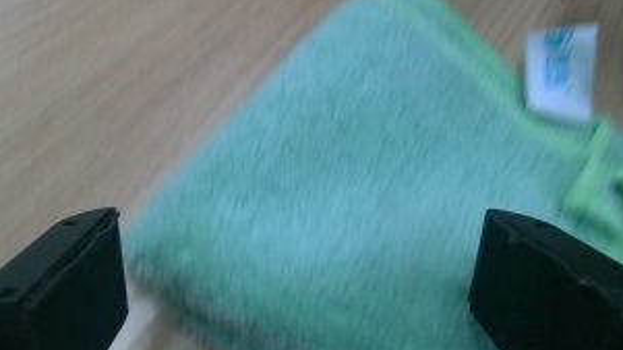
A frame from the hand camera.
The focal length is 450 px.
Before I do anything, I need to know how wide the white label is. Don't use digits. two centimetres
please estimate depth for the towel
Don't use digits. twelve centimetres
